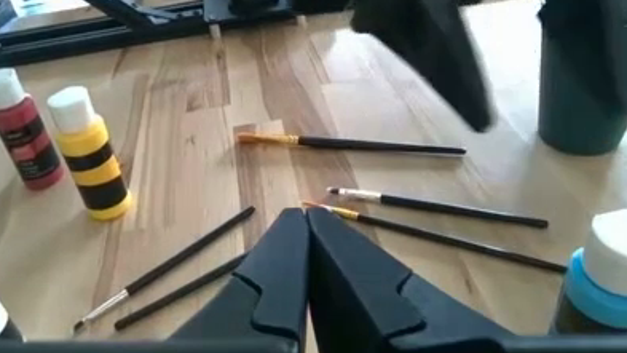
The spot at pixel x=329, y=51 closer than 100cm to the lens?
Yep.

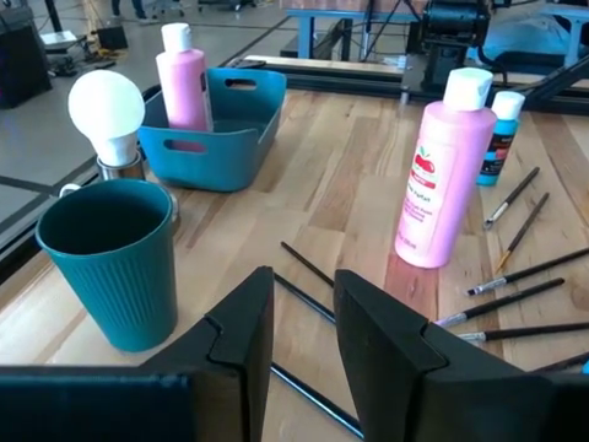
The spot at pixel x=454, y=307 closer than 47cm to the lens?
Yep.

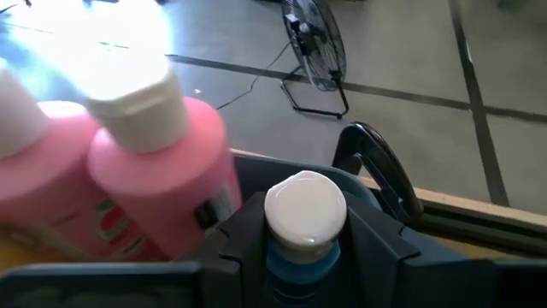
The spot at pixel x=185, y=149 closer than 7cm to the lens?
Nope.

